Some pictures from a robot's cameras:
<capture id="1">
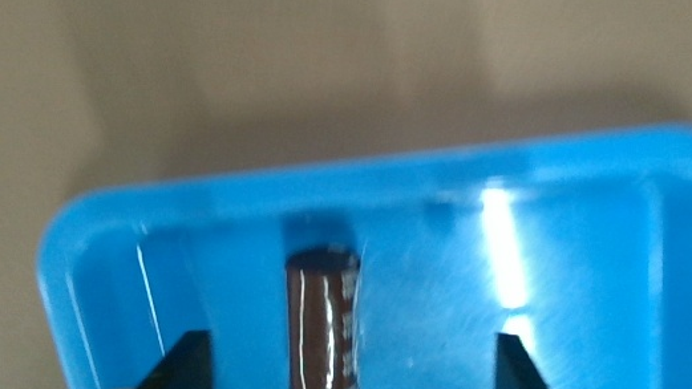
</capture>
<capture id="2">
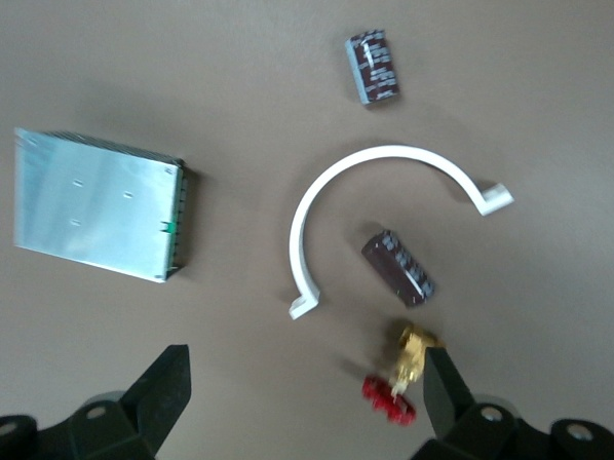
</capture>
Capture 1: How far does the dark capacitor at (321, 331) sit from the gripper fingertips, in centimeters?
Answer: 3 centimeters
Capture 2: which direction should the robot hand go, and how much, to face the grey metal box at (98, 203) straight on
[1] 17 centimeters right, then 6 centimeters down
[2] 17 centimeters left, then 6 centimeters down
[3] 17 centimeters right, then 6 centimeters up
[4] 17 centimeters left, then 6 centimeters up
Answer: 4
